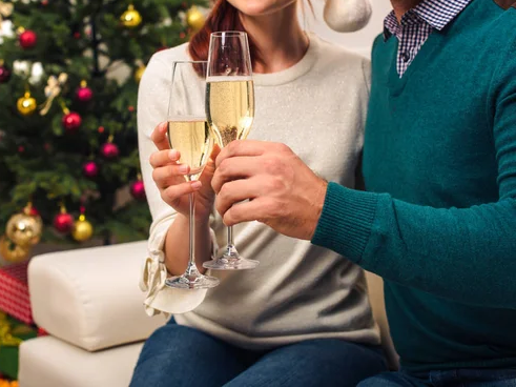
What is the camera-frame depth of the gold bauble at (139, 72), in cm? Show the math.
Edge pixels: (143, 64), (135, 81)
Physical size parallel to the image plane: about 6.6 cm
Apparent size = sqrt((143 - 135)^2 + (81 - 64)^2) = 19 px
Focal length: about 770 px
Distance from the camera = focal length * physical size / apparent size = 770 * 6.6 / 19 = 267.5 cm
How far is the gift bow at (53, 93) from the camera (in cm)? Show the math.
Edge pixels: (63, 72), (40, 115)
Physical size parallel to the image plane: about 16.9 cm
Apparent size = sqrt((63 - 40)^2 + (115 - 72)^2) = 49 px
Distance from the camera = focal length * physical size / apparent size = 770 * 16.9 / 49 = 265.6 cm
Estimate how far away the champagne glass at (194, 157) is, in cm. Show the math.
Edge pixels: (192, 60), (190, 290)
Physical size parallel to the image plane: about 32.5 cm
Apparent size = sqrt((192 - 190)^2 + (290 - 60)^2) = 230 px
Distance from the camera = focal length * physical size / apparent size = 770 * 32.5 / 230 = 108.8 cm
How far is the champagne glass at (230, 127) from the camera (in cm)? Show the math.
Edge pixels: (231, 31), (230, 269)
Physical size parallel to the image plane: about 31.9 cm
Apparent size = sqrt((231 - 230)^2 + (269 - 31)^2) = 238 px
Distance from the camera = focal length * physical size / apparent size = 770 * 31.9 / 238 = 103.2 cm
